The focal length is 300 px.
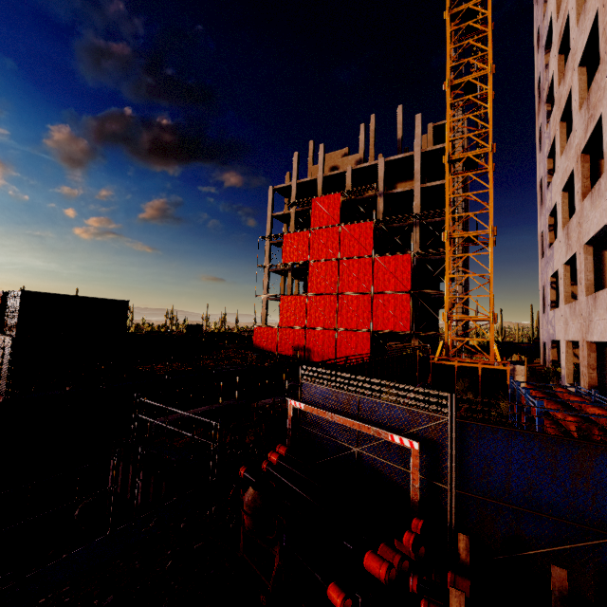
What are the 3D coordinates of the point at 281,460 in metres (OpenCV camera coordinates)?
(-0.53, 3.74, 7.24)

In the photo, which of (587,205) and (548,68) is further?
(548,68)

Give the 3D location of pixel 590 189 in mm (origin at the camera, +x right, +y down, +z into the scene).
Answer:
(12112, -4825, 12812)

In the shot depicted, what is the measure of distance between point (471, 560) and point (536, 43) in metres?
35.2

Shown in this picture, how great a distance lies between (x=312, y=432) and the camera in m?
7.67

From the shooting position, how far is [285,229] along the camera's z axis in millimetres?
46312

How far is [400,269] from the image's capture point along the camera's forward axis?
30.9 metres

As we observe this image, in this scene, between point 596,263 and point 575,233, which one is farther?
point 575,233

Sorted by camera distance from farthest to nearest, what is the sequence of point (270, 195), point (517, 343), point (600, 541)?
1. point (270, 195)
2. point (517, 343)
3. point (600, 541)

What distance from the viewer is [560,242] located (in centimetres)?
1675

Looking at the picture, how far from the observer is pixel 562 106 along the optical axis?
1598 centimetres

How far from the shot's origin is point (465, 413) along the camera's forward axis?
4.96 meters

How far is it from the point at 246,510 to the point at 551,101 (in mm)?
29434

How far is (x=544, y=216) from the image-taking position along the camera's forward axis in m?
21.0

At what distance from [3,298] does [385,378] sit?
77.8ft

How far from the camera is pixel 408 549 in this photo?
480cm

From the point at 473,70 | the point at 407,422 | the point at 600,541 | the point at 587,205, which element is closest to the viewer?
the point at 600,541

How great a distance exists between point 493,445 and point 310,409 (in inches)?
149

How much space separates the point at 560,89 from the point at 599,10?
22.6 feet

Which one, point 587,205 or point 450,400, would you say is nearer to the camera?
point 450,400

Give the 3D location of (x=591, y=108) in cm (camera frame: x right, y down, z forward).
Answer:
(1108, -751, 1169)

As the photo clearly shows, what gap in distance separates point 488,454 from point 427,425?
3.16 ft

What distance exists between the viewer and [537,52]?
2377 cm
